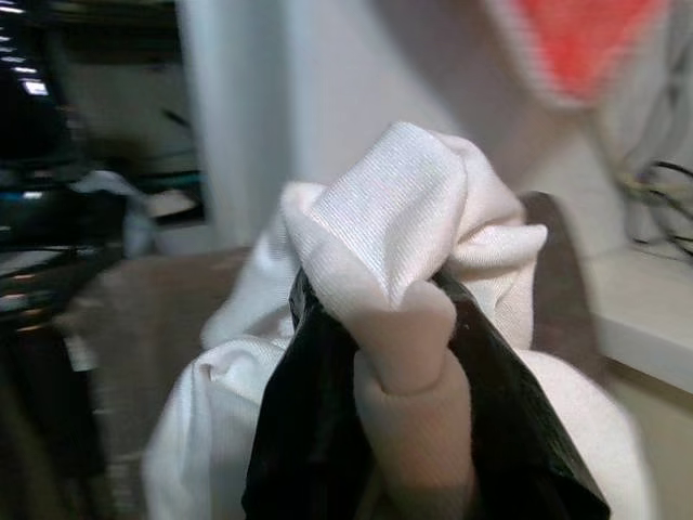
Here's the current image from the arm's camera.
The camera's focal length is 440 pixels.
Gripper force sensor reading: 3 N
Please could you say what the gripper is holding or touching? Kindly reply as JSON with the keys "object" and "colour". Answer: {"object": "fabric", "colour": "white"}
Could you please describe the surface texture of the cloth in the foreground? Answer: Fine woven ribbing with folds
Nearer to camera: the spot at (x=486, y=391), or the spot at (x=318, y=133)? Reply in plain English. Answer: Depth-wise, of the spot at (x=486, y=391) and the spot at (x=318, y=133), the nearer is the spot at (x=486, y=391).
distance from camera to the spot at (x=350, y=275)? Reply in plain English. Answer: The spot at (x=350, y=275) sits 2.4 in from the camera.
At what distance from the camera does the spot at (x=636, y=198) appear? Reply in plain English. Answer: The spot at (x=636, y=198) lies at roughly 16.2 in from the camera.
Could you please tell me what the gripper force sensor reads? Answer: The gripper force sensor reads 3 N.
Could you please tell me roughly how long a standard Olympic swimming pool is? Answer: A standard Olympic swimming pool is 50 metres long.
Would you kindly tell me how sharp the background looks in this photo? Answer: Blurry and out of focus
The white garment @ (x=401, y=217) — depth? Reply in plain English. Answer: The range from the camera to the white garment @ (x=401, y=217) is 2.7 in.
